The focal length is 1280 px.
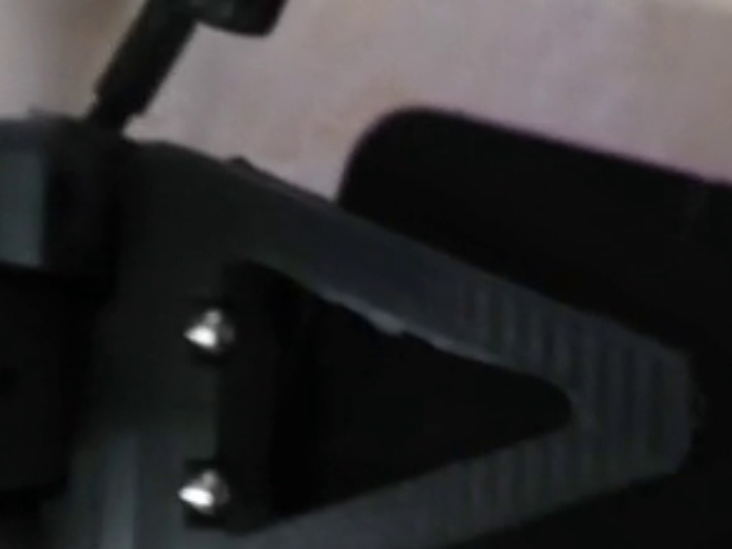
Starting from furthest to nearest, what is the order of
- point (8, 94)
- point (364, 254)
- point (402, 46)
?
1. point (402, 46)
2. point (8, 94)
3. point (364, 254)

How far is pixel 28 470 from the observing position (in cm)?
16.0

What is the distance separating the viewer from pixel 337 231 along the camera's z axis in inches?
6.47

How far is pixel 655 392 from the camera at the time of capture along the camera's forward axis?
159mm

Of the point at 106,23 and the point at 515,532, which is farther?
the point at 106,23

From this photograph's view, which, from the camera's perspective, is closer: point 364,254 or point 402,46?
point 364,254

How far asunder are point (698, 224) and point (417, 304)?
0.039m

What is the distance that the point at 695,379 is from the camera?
161 millimetres

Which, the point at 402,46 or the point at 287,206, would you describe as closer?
the point at 287,206

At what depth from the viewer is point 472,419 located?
17.3cm

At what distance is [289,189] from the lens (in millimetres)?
169

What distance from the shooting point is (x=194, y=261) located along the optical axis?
16.5 centimetres

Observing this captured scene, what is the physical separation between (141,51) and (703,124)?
10.4 centimetres

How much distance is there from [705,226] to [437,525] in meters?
0.052

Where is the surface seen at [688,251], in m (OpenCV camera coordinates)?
(0.042, -0.003, 0.165)

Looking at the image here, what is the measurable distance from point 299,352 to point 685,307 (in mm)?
56

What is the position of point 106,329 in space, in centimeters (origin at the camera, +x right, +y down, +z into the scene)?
(-3.4, 0.7, 16.6)

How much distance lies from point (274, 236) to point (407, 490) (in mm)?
37

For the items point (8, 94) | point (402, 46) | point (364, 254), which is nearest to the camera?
point (364, 254)

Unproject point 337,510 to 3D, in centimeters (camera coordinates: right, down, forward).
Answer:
(-0.4, 3.0, 16.3)

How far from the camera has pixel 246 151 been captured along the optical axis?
32.2 cm

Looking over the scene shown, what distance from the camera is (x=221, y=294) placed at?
16.5 cm
